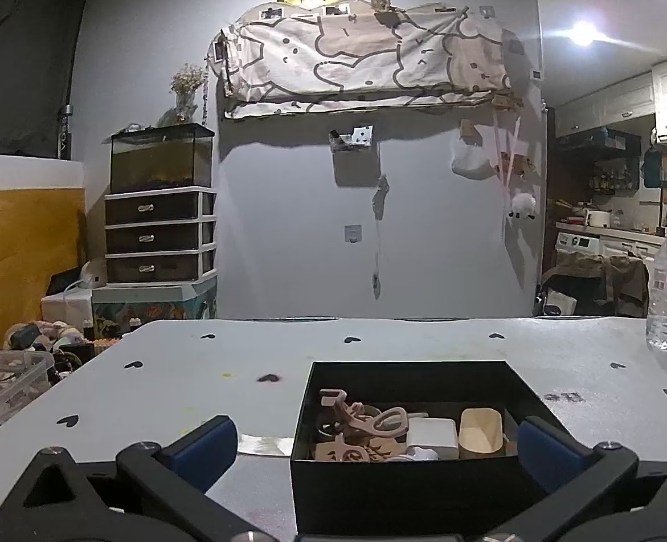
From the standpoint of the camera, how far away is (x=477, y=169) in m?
1.365

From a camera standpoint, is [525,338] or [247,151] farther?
[247,151]

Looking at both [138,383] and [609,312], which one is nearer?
[138,383]

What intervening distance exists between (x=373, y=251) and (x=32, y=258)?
114.5 centimetres

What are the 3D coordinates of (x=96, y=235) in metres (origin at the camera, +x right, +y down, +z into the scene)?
(-0.901, -0.158, 1.437)

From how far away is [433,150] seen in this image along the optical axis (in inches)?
53.83

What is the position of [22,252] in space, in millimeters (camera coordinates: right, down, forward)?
(-970, -88, 1064)

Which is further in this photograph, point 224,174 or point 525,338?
point 224,174

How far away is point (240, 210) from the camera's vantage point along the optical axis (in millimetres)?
1429

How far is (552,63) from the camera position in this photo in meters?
2.281

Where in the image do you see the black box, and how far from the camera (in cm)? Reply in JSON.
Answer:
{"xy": [413, 481], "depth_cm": 23.8}

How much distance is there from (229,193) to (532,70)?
115.2 cm

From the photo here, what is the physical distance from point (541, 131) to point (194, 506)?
157.0 centimetres

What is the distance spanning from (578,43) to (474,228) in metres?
1.546

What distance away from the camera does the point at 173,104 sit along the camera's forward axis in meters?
1.366

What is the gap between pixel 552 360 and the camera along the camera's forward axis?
0.582 m

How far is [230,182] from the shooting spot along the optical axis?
4.646 feet

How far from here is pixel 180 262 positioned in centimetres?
122.9
